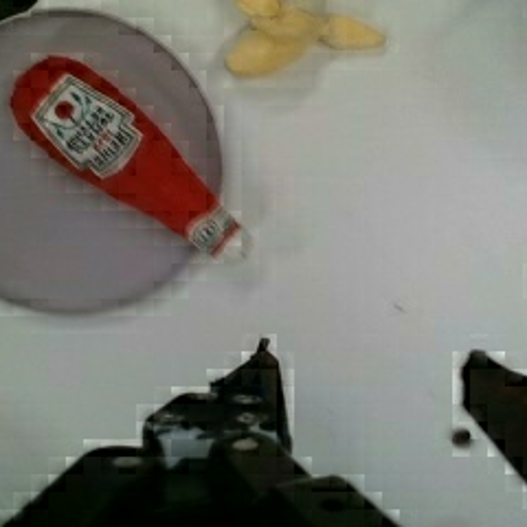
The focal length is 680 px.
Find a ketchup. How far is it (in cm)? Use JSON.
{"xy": [119, 141], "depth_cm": 48.4}
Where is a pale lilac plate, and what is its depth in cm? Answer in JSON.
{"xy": [7, 240], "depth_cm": 51.2}
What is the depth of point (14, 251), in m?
0.514
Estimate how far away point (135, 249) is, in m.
0.528
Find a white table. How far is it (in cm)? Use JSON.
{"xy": [380, 220], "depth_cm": 55.6}
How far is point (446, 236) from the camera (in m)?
0.558
